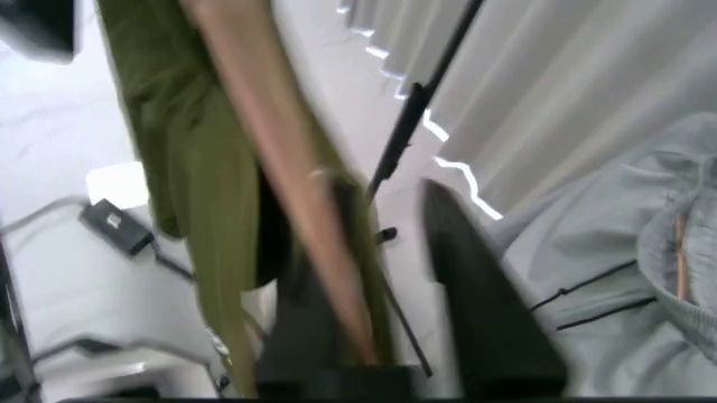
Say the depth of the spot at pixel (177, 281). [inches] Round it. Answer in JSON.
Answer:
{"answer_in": 43}
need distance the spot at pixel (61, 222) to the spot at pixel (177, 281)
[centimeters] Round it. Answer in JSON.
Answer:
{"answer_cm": 41}
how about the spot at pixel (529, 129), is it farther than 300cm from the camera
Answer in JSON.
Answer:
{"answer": false}
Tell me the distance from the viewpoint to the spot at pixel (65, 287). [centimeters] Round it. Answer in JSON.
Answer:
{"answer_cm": 100}
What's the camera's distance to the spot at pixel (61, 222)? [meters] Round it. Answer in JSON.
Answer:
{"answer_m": 1.09}
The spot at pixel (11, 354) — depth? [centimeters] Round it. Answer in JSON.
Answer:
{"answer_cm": 37}
